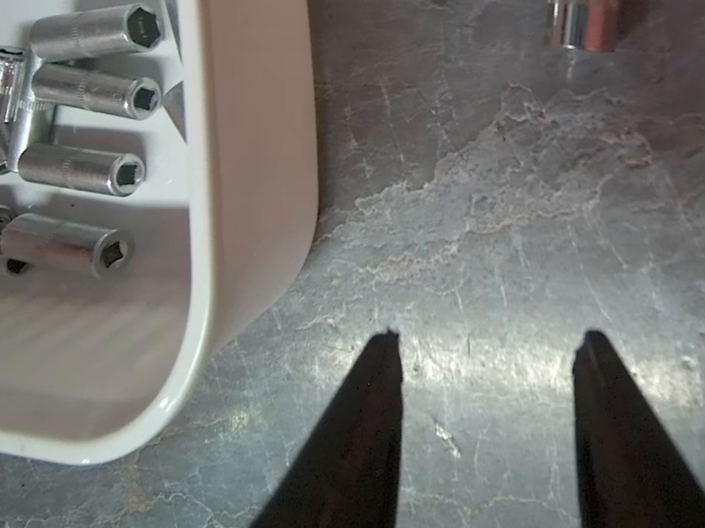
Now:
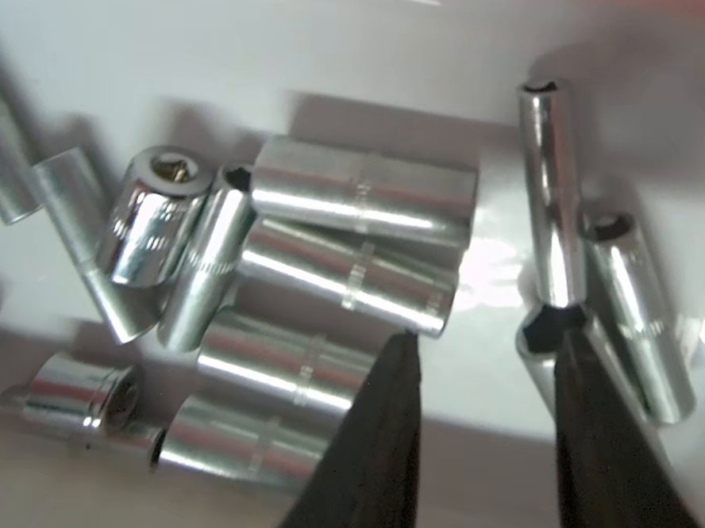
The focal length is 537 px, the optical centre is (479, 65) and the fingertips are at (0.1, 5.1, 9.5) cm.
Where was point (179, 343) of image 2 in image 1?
[16, 165]
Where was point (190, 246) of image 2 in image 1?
[17, 95]
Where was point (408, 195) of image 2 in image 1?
[93, 23]
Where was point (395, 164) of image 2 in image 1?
[100, 15]
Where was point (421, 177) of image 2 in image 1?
[108, 16]
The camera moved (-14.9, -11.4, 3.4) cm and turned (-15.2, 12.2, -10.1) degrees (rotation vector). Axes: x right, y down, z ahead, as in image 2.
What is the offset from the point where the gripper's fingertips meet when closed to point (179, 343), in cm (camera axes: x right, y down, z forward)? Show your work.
In image 1: (16, 165)
Lens distortion: small
Corrected for the turn = (16, 165) rotated by (15.2, -12.2, 10.1) degrees = (-237, -88)
Disparity in y = -88 − 343 = -431 px
Pixels from centre = -88 − 65 = -153 px
Depth = (focal length × move down − pixels from centre × move ahead) ÷ disparity = (537 × (-11.4) − (-153) × 3.4) ÷ (-431) = (-6121.8 − (-520.2)) ÷ (-431) = -5601.6 ÷ (-431) = 13.0 cm
Right of the camera ≈ -7.3 cm
Down from the camera ≈ 6.3 cm
Offset = (right, down, depth) − fingertips = (-7.3, 6.3, 13.0) − (0.1, 5.1, 9.5) = (-7.4, 1.2, 3.5) cm
Between the fingers? no
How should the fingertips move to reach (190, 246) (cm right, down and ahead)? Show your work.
In image 1: (17, 95)
Lens distortion: small
Corrected for the turn = (17, 95) rotated by (15.2, -12.2, 10.1) degrees = (-247, -182)
Disparity in x = -247 − 190 = -437 px
Pixels from centre = -247 − 479 = -726 px
Depth = (focal length × move right − pixels from centre × move ahead) ÷ disparity = (537 × (-14.9) − (-726) × 3.4) ÷ (-437) = (-8001.3 − (-2468.4)) ÷ (-437) = -5532.9 ÷ (-437) = 12.7 cm
Right of the camera ≈ -6.8 cm
Down from the camera ≈ 4.0 cm
Offset = (right, down, depth) − fingertips = (-6.8, 4.0, 12.7) − (0.1, 5.1, 9.5) = (-6.9, -1.1, 3.2) cm
Between the fingers? no
